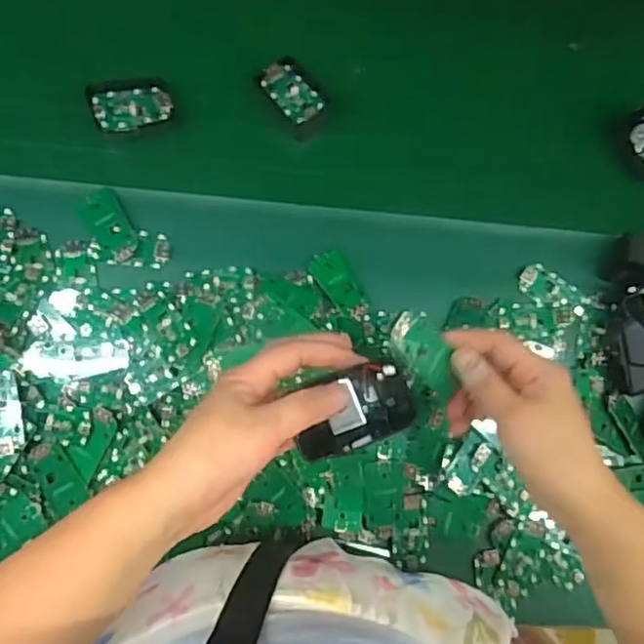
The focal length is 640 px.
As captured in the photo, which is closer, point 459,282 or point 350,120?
point 459,282

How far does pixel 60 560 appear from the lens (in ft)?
0.97

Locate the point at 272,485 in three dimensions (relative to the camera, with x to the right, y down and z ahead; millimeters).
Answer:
(-39, 130, 507)

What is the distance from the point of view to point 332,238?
1.806ft

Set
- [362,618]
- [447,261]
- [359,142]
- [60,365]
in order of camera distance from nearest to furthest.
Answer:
[362,618] < [60,365] < [447,261] < [359,142]

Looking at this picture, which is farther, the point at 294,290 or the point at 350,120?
the point at 350,120

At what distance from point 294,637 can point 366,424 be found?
0.12 metres

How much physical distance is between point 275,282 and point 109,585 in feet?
0.94

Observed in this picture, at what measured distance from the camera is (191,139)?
3.158ft

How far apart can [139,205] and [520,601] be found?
466 mm

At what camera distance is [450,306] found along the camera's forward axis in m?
0.57

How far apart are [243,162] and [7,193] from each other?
483mm

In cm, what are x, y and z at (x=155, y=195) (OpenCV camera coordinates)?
(-14.2, -10.8, 54.2)

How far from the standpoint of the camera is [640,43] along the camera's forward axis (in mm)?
1046

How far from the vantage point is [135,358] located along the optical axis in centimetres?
50.9

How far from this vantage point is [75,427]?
0.50 metres

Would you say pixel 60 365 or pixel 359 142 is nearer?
pixel 60 365

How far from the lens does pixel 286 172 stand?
97.8 centimetres

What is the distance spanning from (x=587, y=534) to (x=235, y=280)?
1.049 ft

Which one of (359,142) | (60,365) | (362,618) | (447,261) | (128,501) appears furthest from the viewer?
(359,142)

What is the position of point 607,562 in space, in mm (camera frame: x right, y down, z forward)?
(157, 132, 350)

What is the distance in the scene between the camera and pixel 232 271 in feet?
1.75

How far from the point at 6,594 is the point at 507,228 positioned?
458 mm
